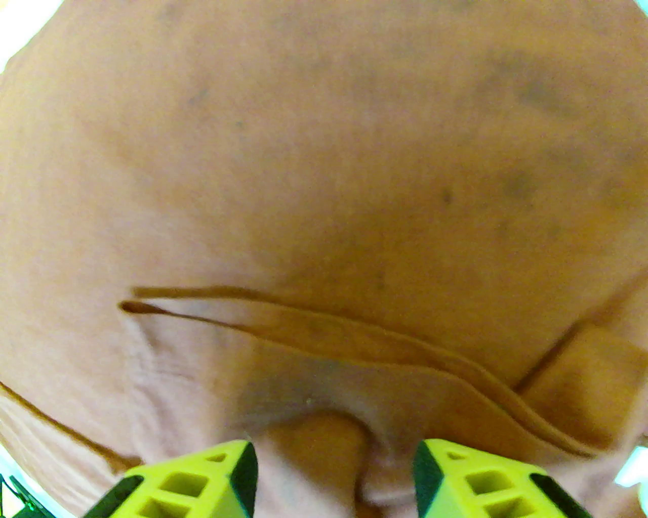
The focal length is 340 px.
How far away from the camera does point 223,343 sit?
10.4 cm

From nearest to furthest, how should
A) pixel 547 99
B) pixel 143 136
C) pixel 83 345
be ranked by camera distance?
pixel 547 99 < pixel 143 136 < pixel 83 345

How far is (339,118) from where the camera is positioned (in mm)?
89

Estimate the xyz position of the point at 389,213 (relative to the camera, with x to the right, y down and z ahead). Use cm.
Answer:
(1.8, -1.7, 9.1)

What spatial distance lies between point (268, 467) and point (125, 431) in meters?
0.075

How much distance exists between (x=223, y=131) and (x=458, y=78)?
7.4 cm

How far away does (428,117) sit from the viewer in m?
0.085

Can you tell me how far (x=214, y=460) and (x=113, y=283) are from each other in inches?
3.14

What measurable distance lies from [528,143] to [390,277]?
0.059 m

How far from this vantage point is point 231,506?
2.46 inches

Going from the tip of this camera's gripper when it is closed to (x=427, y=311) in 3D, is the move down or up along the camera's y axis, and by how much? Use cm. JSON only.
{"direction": "up", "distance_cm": 3.9}

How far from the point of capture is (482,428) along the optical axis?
9.0cm

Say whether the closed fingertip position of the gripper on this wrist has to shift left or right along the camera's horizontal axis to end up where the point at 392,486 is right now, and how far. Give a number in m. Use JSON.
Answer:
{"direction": "right", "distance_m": 0.021}

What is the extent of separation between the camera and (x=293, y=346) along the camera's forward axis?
100mm

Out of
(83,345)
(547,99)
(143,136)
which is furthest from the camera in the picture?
(83,345)

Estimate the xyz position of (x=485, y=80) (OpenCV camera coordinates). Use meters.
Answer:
(0.048, -0.059, 0.079)

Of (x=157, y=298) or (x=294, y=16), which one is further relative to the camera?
(x=157, y=298)

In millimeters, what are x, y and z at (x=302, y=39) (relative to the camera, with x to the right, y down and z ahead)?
(-7, -75, 87)

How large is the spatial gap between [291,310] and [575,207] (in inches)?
3.69

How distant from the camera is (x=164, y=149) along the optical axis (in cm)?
10.1

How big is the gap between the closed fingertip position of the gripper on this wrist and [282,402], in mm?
23

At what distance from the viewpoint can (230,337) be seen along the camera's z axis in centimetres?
10.4

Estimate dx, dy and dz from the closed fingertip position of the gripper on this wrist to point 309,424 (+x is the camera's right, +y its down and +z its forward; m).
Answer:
(-0.007, -0.001, 0.013)

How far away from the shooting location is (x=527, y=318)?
0.088 metres

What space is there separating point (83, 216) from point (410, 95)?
13.1 cm

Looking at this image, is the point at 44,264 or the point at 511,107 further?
the point at 44,264

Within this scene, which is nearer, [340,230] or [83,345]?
[340,230]
